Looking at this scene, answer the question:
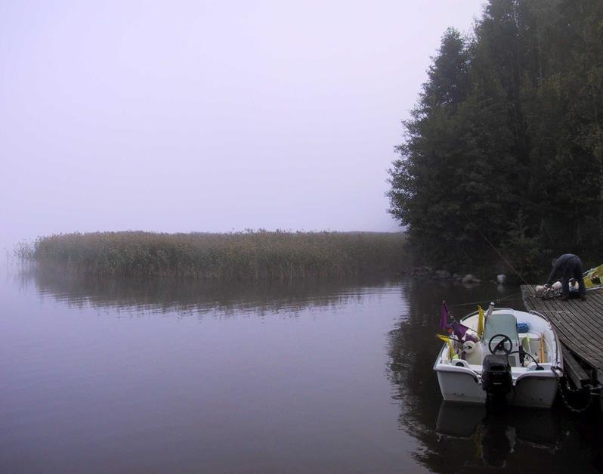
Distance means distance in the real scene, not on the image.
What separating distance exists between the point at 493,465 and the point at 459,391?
1.82m

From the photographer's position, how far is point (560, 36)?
23.6 m

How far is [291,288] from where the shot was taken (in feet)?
77.9

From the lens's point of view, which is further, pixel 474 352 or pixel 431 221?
pixel 431 221

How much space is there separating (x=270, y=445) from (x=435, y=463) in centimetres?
208

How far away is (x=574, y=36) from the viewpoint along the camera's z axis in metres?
23.0

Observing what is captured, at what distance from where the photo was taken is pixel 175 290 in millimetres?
22953

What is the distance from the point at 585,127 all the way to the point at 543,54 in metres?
5.90

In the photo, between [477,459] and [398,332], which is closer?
[477,459]

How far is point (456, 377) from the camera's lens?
832 cm

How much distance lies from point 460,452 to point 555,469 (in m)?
1.08

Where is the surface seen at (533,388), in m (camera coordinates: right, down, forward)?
(3.32, 2.17, 8.16)

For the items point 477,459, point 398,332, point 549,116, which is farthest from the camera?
point 549,116

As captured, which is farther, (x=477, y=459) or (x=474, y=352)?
(x=474, y=352)

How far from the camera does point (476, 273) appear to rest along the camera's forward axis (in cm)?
2748

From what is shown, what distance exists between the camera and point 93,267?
28109 millimetres

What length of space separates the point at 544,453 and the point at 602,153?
1636cm

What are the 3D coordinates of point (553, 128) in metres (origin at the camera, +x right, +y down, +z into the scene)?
(10.28, -4.41, 23.19)

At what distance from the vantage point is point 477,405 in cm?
854

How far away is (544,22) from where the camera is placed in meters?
24.8

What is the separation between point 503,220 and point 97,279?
1919 centimetres

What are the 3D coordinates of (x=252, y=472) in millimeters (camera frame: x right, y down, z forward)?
(-571, 2720, 6559)

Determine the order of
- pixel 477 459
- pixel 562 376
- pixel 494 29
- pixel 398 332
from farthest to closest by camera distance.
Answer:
1. pixel 494 29
2. pixel 398 332
3. pixel 562 376
4. pixel 477 459
